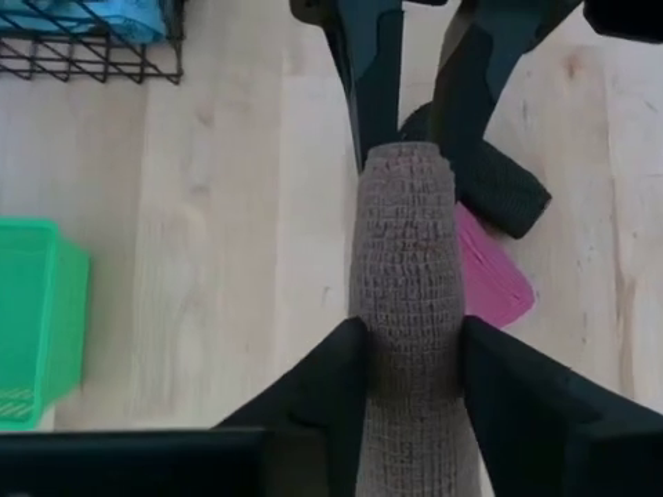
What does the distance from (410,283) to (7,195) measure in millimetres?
327

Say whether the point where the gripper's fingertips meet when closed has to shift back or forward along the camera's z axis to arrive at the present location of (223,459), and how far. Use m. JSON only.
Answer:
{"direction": "back", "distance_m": 0.073}

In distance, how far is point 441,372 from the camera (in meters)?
0.096

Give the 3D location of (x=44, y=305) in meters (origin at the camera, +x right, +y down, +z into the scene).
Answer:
(-0.153, 0.031, 0.253)

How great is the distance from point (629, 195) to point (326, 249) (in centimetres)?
21.4

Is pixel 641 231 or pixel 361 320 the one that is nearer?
pixel 361 320

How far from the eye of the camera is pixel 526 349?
0.264 feet

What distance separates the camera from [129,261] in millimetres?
310

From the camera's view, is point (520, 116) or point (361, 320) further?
point (520, 116)

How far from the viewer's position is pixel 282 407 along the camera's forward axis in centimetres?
6.3

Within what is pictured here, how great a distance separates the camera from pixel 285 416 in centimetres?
6.1

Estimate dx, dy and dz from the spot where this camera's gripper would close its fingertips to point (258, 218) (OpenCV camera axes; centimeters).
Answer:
(-6.8, -4.0, 20.0)

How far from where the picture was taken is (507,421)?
7.4 cm

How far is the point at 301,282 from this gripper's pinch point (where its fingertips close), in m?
0.198

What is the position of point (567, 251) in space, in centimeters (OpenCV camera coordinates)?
(16.2, 0.2, 29.3)

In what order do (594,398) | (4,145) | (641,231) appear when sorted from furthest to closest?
(4,145), (641,231), (594,398)

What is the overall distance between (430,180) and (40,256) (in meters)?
0.296

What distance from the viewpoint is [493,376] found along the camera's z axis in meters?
0.079

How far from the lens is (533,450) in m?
0.064

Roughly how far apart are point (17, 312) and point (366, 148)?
29.9cm

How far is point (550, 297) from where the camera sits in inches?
11.43

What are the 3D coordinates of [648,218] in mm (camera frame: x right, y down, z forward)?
(221, -21, 292)

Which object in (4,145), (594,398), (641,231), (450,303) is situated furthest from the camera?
(4,145)

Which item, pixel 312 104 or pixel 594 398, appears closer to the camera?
pixel 594 398

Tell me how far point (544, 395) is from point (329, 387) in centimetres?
3.2

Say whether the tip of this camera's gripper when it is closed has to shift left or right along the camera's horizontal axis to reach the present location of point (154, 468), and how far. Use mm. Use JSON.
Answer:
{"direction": "left", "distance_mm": 34}

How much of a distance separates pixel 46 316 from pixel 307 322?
0.477 feet
